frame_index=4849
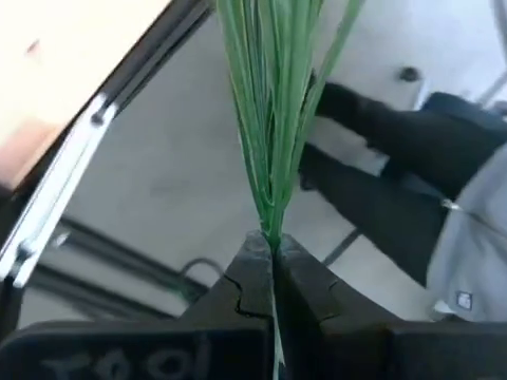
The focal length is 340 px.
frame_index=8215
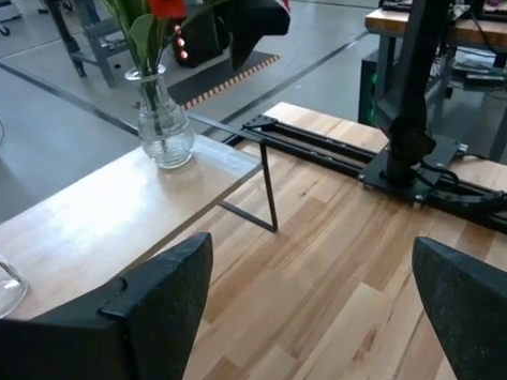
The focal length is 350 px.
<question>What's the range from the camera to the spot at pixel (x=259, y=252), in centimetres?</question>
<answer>55.3 centimeters.</answer>
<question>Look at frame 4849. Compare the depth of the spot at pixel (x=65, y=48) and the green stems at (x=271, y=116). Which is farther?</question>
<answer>The spot at pixel (x=65, y=48).</answer>
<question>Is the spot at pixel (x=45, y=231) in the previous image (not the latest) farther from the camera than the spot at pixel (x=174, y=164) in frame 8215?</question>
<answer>No.</answer>
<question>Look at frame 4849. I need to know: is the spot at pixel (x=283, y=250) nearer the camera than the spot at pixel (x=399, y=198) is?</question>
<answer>Yes.</answer>
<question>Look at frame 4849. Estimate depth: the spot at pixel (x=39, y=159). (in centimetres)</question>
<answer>27.6 centimeters.</answer>
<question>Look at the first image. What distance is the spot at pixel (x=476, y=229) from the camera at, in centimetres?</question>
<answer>64.9 centimeters.</answer>
